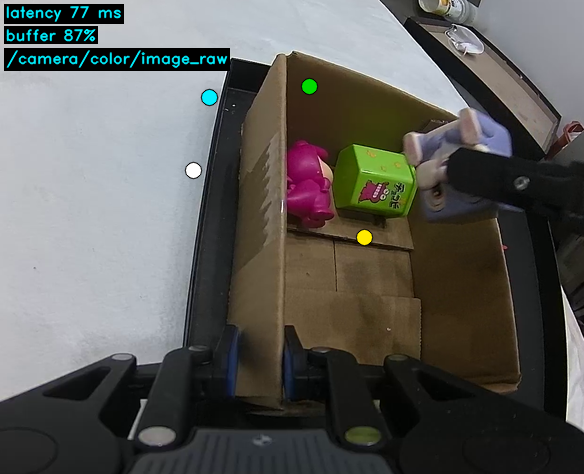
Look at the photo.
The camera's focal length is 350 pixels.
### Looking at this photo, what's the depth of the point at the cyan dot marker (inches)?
11.9 inches, roughly.

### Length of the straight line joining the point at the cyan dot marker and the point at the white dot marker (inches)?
It comes to 3.4 inches.

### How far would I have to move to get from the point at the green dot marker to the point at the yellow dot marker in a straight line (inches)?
approx 4.9 inches

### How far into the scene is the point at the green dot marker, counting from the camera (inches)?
Close to 8.8 inches.

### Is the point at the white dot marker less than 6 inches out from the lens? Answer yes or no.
no

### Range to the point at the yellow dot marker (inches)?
Close to 10.9 inches.

